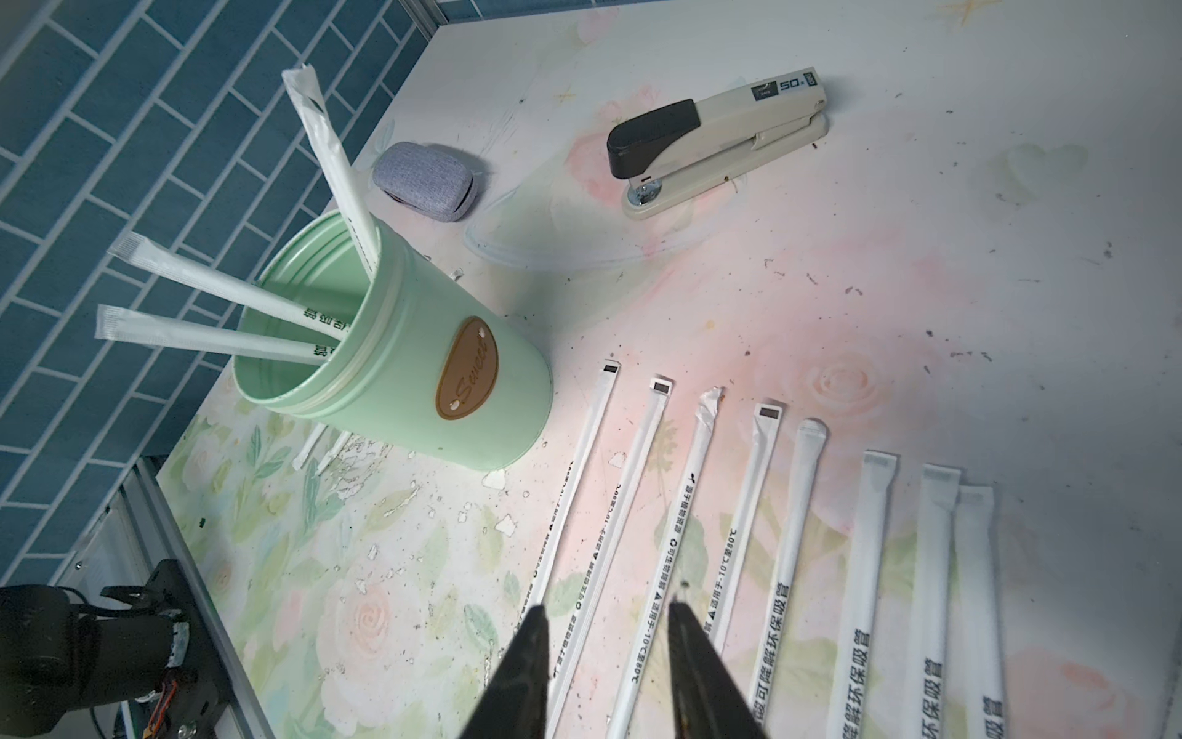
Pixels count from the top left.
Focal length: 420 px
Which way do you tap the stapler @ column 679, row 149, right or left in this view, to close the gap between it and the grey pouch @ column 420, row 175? Left
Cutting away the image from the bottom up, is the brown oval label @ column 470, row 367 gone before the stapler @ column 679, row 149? Yes
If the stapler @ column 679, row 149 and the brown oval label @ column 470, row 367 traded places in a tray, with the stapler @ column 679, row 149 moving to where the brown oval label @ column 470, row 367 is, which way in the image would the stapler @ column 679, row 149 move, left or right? Left
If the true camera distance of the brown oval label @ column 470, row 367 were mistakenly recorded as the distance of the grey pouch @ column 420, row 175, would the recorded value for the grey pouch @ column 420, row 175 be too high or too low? Too low
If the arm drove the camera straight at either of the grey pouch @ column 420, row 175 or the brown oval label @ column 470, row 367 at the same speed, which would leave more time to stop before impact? The grey pouch
